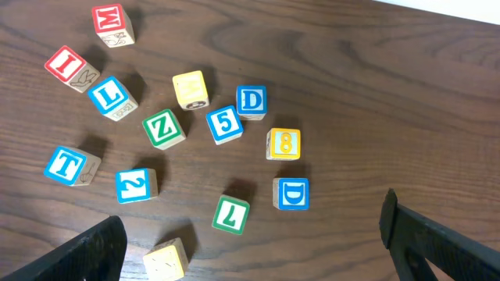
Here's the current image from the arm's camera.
Question: In this frame rotated by 180 degrees, is the yellow cube at 190,87 to the left or right of the block at 66,65?
Answer: Left

Question: If your eyes travel up the frame, which of the yellow cube at 190,87 or the green-edged cube at 233,208 is the final one they meet?
Answer: The yellow cube

Question: Scanning the photo from top to bottom, which of the block at 66,65 or the green-edged cube at 233,208 would you reach first?
Answer: The block

Question: If the block at 66,65 were shoved straight away from the green-edged cube at 233,208, which way would it slide in the camera's view, left or right?
Answer: Left

